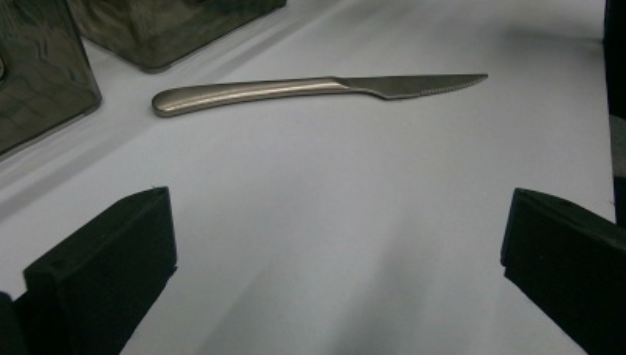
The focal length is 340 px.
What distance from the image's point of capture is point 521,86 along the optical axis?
0.26 meters

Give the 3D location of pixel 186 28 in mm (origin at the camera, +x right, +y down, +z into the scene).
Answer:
(-79, -92, 207)

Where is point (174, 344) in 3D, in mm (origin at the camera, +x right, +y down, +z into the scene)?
(-47, 57, 113)

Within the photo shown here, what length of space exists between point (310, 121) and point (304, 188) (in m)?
0.05

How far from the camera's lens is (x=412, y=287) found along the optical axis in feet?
0.46

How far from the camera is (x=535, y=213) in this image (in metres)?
0.07

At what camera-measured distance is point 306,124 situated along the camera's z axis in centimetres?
19.4

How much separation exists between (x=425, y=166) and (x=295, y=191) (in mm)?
75

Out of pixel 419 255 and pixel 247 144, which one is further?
pixel 247 144

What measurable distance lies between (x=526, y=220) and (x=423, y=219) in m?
0.09

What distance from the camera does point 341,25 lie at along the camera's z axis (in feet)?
0.91

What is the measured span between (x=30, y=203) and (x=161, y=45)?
0.11 meters

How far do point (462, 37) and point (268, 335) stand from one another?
290 millimetres

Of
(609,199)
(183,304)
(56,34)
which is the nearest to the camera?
(183,304)

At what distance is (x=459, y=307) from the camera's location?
0.14m

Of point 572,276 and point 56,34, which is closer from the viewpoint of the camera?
point 572,276

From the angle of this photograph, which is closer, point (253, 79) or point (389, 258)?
point (389, 258)

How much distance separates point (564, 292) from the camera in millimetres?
67

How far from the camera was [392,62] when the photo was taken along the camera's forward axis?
0.827 ft

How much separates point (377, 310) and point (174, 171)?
0.11 metres

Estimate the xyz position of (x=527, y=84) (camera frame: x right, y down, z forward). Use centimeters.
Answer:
(16.5, -7.2, 25.9)

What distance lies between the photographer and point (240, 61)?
22.5cm

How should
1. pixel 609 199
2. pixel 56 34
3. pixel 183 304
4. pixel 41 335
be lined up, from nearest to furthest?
pixel 41 335 < pixel 183 304 < pixel 56 34 < pixel 609 199
